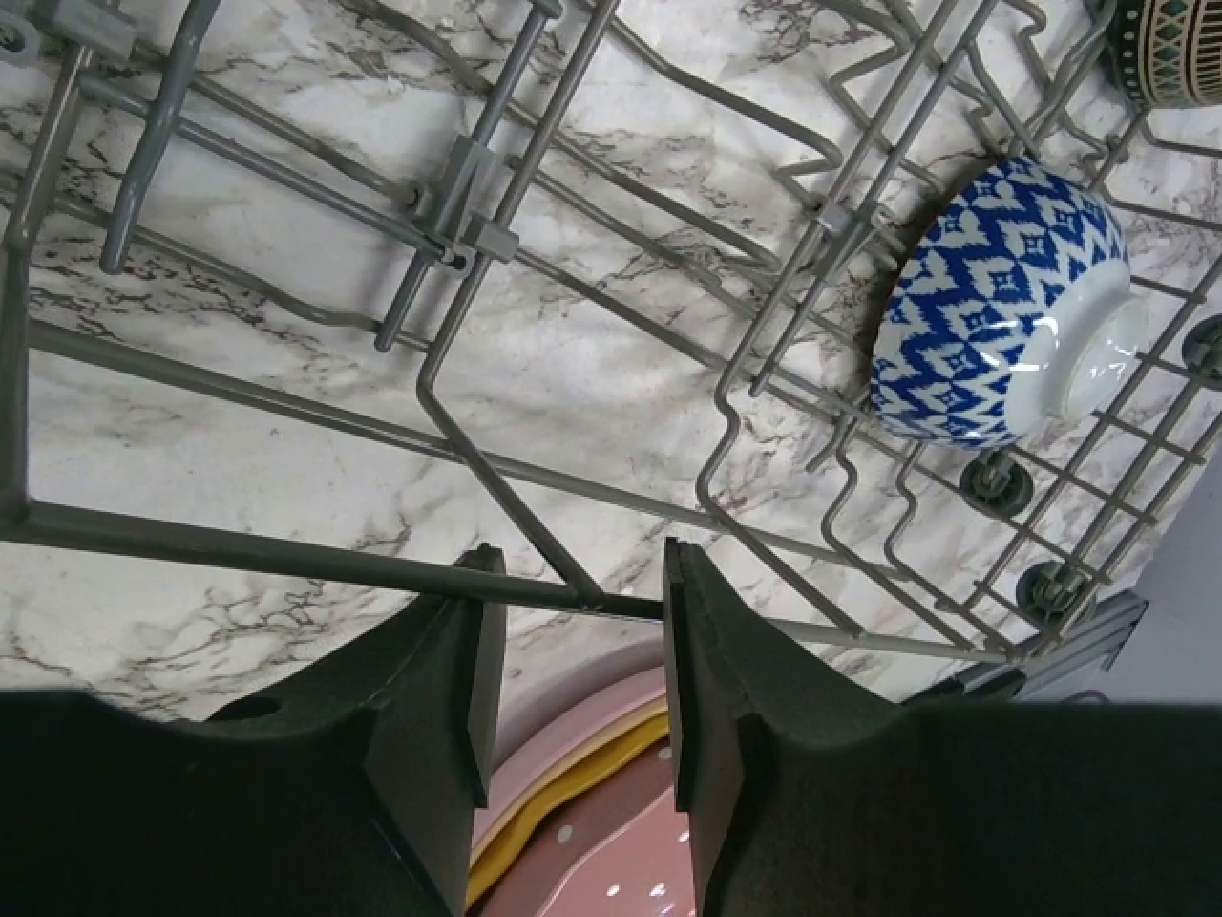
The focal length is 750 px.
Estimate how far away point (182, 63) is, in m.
0.14
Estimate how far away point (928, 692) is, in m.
0.54
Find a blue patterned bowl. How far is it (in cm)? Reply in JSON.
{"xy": [1012, 329], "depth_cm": 25.1}
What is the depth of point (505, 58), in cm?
17.0
